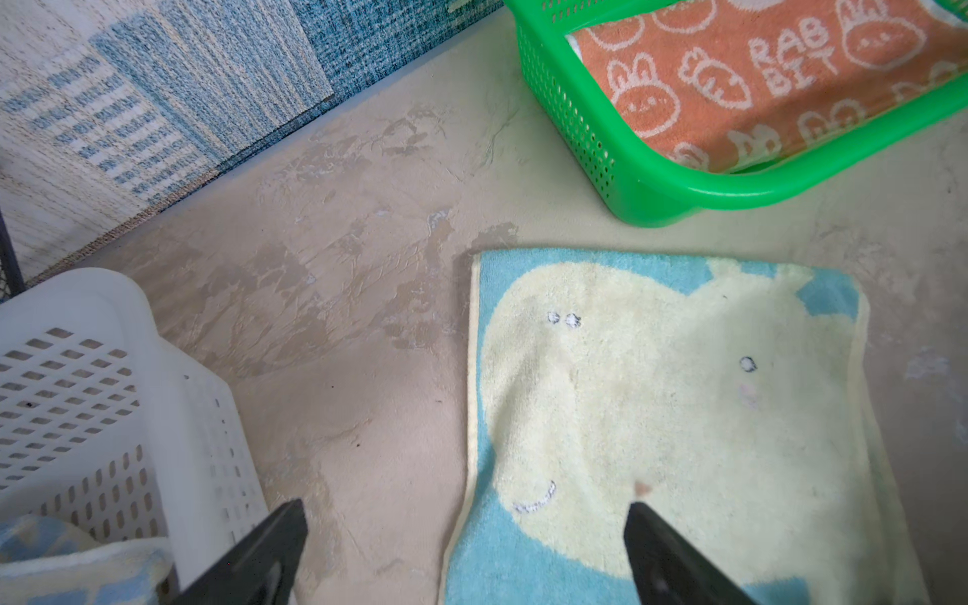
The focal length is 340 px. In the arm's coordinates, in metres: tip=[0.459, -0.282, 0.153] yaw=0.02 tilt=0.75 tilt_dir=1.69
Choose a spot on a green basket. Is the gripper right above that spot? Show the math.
Green basket: pixel (681, 193)
Where the gripper would land: (481, 434)
Error right in the image ~ 0.102 m
Error up in the image ~ 0.110 m
Image right, in the arm's axes = (cos(yaw), sin(yaw)) = (cos(0.02), sin(0.02)) = (1.000, 0.020)
Image up, in the arm's axes = (-sin(yaw), cos(yaw)) = (-0.020, 1.000)
Move = error right * image right + error up * image up = 0.102 * (1.000, 0.020) + 0.110 * (-0.020, 1.000) = (0.100, 0.112) m
Goal = tip + move = (0.459, -0.282) + (0.100, 0.112) = (0.559, -0.170) m
Length of the move = sqrt(0.100**2 + 0.112**2) = 0.150 m
Lined up (within 0.02 m)? 0.150 >= 0.02, so no
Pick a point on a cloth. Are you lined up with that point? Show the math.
Cloth: pixel (654, 392)
Where the gripper would land: (481, 434)
Error right in the image ~ 0.115 m
Error up in the image ~ 0.024 m
Image right, in the arm's axes = (cos(yaw), sin(yaw)) = (cos(0.02), sin(0.02)) = (1.000, 0.020)
Image up, in the arm's axes = (-sin(yaw), cos(yaw)) = (-0.020, 1.000)
Move = error right * image right + error up * image up = 0.115 * (1.000, 0.020) + 0.024 * (-0.020, 1.000) = (0.115, 0.026) m
Goal = tip + move = (0.459, -0.282) + (0.115, 0.026) = (0.574, -0.256) m
Length of the move = sqrt(0.115**2 + 0.026**2) = 0.118 m
Lined up (within 0.02 m)? 0.118 >= 0.02, so no
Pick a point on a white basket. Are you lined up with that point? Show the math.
White basket: pixel (105, 367)
Where the gripper would land: (481, 434)
Error right in the image ~ -0.224 m
Error up in the image ~ 0.038 m
Image right, in the arm's axes = (cos(yaw), sin(yaw)) = (cos(0.02), sin(0.02)) = (1.000, 0.020)
Image up, in the arm's axes = (-sin(yaw), cos(yaw)) = (-0.020, 1.000)
Move = error right * image right + error up * image up = -0.224 * (1.000, 0.020) + 0.038 * (-0.020, 1.000) = (-0.225, 0.034) m
Goal = tip + move = (0.459, -0.282) + (-0.225, 0.034) = (0.234, -0.248) m
Length of the move = sqrt((-0.225)**2 + 0.034**2) = 0.228 m
Lined up (within 0.02 m)? 0.228 >= 0.02, so no
